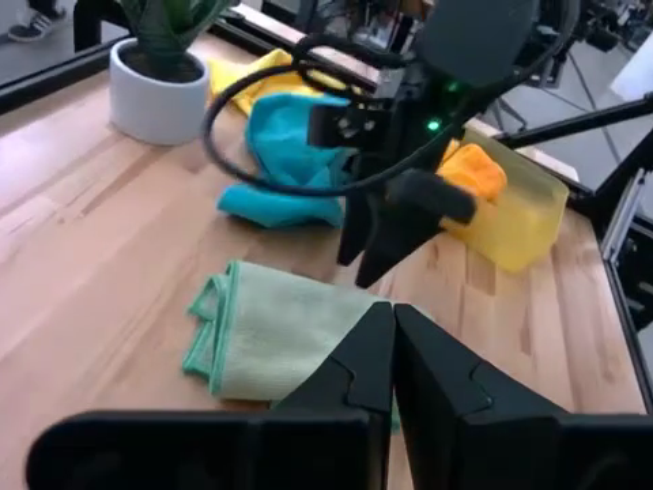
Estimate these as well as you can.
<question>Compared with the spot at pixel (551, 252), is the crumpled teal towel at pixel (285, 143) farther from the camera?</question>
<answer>no</answer>
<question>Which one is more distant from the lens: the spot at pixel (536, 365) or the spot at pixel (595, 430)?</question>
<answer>the spot at pixel (536, 365)</answer>
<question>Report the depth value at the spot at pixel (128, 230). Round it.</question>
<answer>approximately 16 inches</answer>
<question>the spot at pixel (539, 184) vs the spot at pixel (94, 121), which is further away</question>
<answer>the spot at pixel (539, 184)</answer>
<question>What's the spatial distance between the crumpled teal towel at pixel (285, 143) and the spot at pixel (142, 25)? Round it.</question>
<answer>approximately 7 inches</answer>
